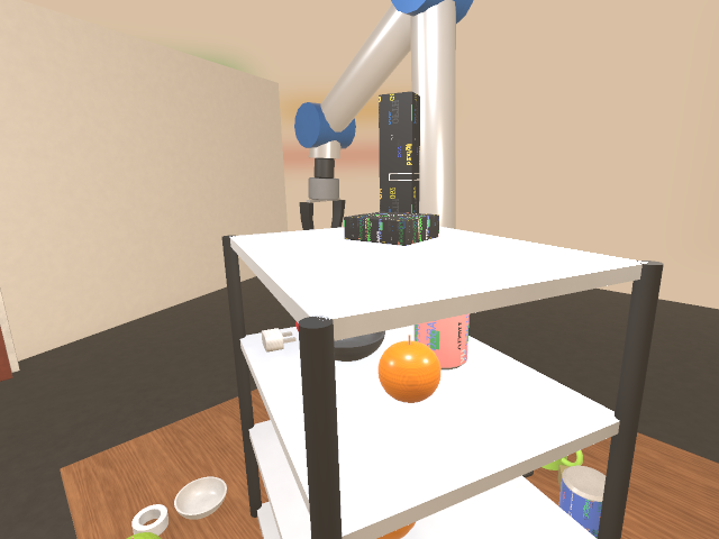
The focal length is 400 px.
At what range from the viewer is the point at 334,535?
244 millimetres

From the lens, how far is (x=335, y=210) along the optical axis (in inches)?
40.37

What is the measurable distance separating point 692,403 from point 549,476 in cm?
211.0

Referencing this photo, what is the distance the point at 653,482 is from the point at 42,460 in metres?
2.369

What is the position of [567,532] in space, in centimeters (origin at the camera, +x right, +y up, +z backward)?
(22.4, -28.3, -42.8)

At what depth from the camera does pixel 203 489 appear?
0.706 m

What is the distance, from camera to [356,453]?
33.7cm

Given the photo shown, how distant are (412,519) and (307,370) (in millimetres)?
154

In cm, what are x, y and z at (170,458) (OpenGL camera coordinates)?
(-38.1, -38.1, -80.1)

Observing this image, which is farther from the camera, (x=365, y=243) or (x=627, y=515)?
(x=627, y=515)

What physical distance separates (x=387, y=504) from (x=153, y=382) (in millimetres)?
2702

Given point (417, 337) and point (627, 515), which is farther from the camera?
point (627, 515)

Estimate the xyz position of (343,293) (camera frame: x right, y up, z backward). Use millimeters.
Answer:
(-11, -17, -273)

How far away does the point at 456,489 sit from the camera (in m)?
0.296

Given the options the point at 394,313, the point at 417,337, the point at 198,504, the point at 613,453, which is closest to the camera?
the point at 394,313

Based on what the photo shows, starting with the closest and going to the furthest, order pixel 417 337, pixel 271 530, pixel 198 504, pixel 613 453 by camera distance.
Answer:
1. pixel 613 453
2. pixel 417 337
3. pixel 271 530
4. pixel 198 504

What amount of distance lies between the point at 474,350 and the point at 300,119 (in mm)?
652

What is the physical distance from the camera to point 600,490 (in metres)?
0.541

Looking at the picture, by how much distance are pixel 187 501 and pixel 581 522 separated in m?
0.617

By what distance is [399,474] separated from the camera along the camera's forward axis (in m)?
0.312

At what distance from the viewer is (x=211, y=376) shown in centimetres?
261.5

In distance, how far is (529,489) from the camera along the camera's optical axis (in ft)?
1.602
